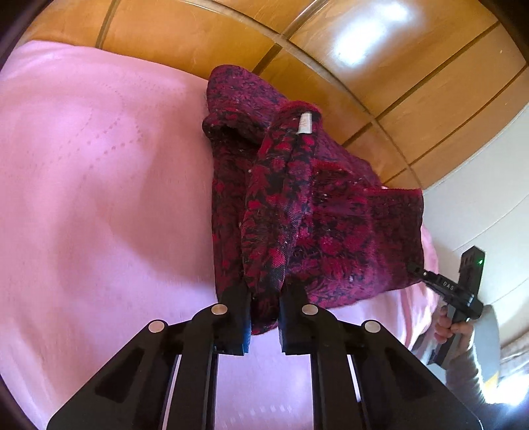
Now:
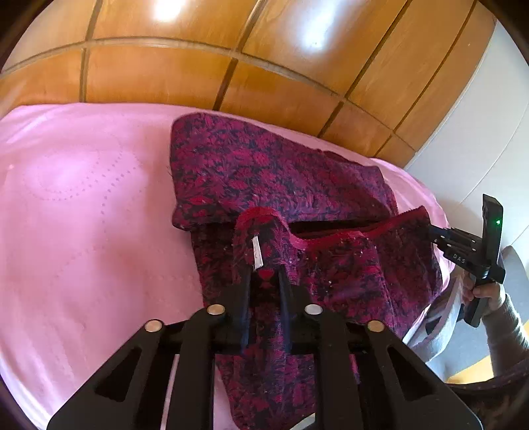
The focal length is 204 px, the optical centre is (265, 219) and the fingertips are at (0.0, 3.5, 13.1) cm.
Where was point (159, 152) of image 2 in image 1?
[166, 129]
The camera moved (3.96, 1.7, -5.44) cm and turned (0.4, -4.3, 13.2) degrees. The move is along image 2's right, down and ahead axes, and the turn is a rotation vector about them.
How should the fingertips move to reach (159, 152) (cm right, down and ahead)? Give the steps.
In image 1: (166, 129)
Lens distortion: too large to triangulate
Depth ~ 27.1 cm
Right of the camera ~ -16.3 cm
Down from the camera ~ -10.3 cm
Offset = (right, down, depth) - fingertips = (-16.3, -10.3, 27.1) - (0.0, 3.5, 13.1) = (-16.3, -13.8, 14.0) cm
Would the fingertips close on that exact spot? no
